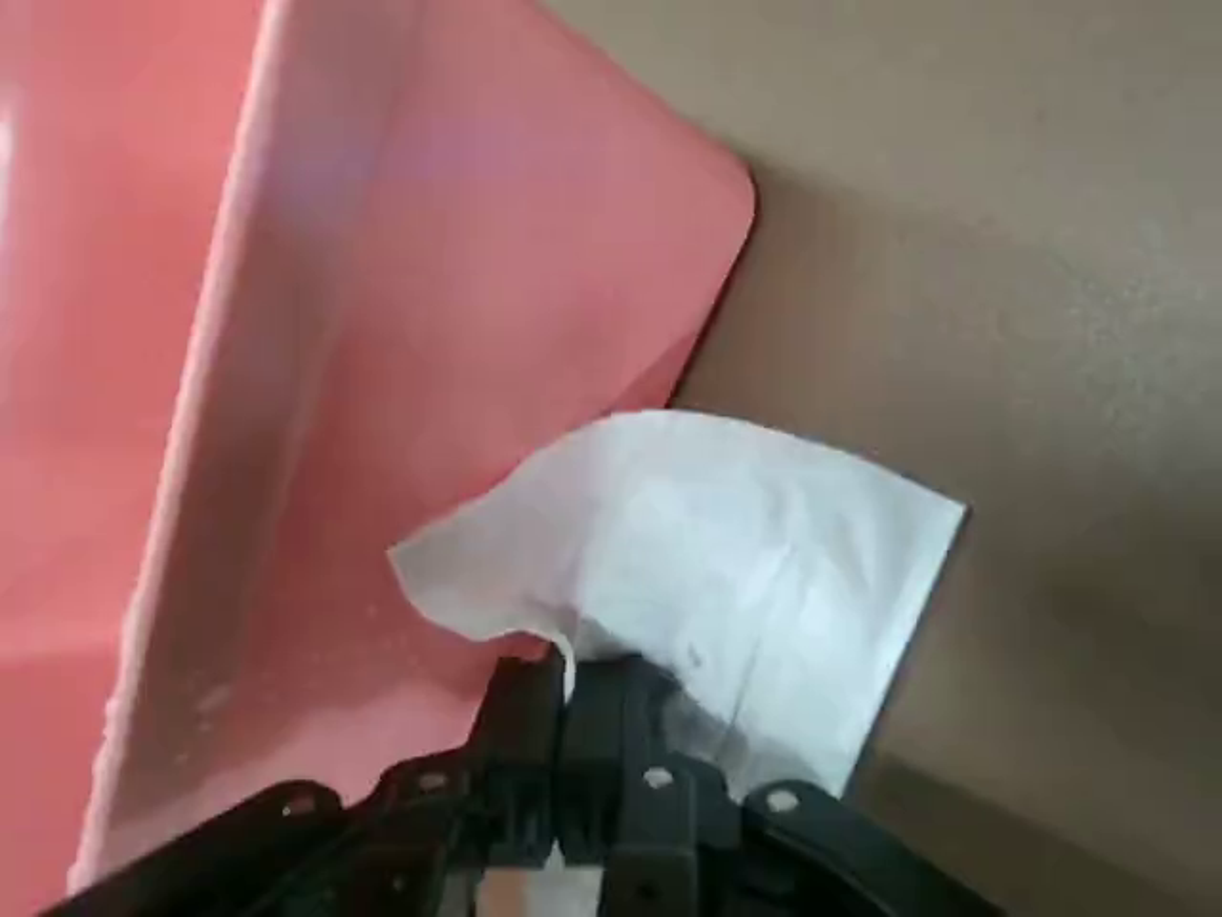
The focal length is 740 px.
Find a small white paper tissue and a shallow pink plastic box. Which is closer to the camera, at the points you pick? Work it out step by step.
Small white paper tissue: pixel (757, 558), depth ≈ 14.7 cm
Shallow pink plastic box: pixel (337, 253), depth ≈ 9.2 cm
Depths: 9.2 < 14.7
Closer to the camera: shallow pink plastic box
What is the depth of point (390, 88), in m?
0.09
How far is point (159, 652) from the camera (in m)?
0.10
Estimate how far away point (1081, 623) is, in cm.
11.6
